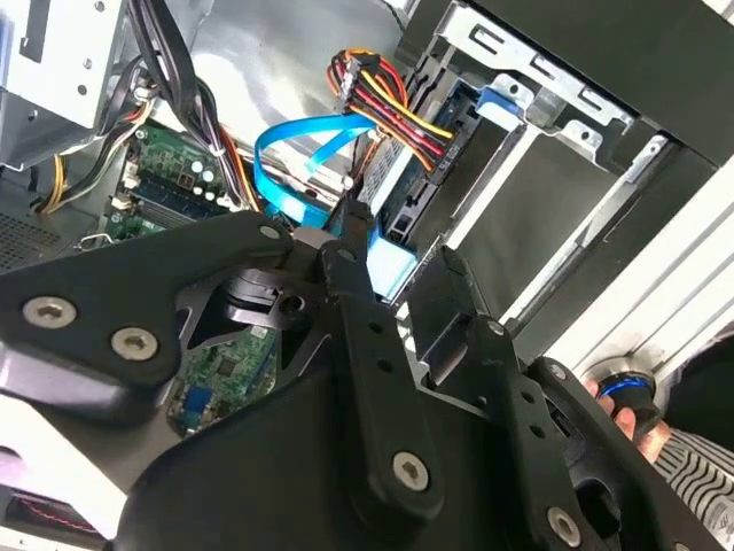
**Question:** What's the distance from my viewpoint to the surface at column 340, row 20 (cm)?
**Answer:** Somewhere near 30 cm.

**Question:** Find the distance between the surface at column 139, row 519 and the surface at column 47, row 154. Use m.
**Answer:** Just about 0.21 m.

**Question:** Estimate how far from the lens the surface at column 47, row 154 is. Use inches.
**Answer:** Roughly 8 in.

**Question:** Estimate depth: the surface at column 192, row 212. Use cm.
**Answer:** It's 32 cm away.

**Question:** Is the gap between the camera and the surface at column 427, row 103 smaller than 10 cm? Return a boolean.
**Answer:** False

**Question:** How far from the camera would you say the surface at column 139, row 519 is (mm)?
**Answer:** 51 mm.

